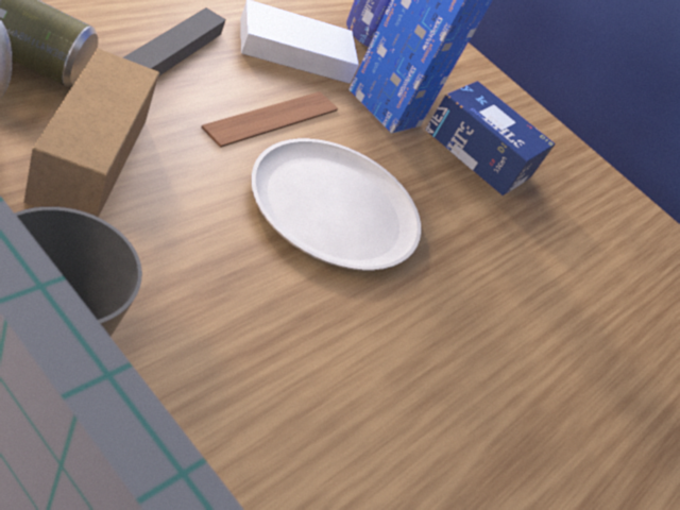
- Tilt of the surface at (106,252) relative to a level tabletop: 81°
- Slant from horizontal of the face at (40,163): 90°
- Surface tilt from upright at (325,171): 90°
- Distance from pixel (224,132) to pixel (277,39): 147 mm
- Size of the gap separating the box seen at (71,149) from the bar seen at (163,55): 30 mm
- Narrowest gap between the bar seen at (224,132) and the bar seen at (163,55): 63 mm
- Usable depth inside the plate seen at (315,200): 8 mm
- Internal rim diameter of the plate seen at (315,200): 147 mm
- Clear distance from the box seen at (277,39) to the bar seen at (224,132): 33 mm
